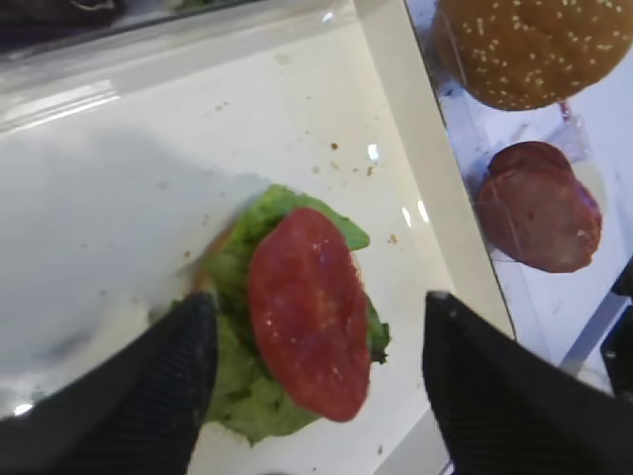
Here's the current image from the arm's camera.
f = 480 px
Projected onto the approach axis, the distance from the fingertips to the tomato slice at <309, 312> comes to 1.9 inches.
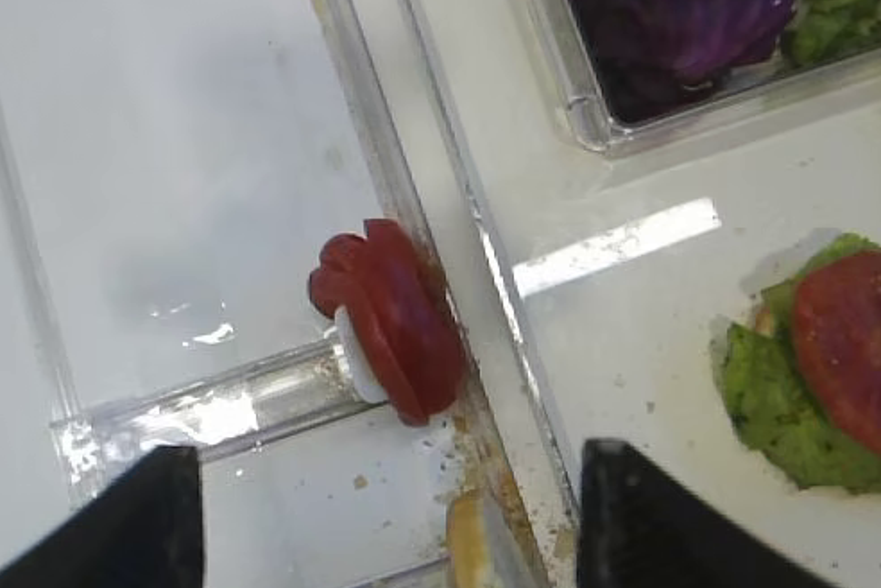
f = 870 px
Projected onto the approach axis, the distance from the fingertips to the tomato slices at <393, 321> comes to 7.8 inches.
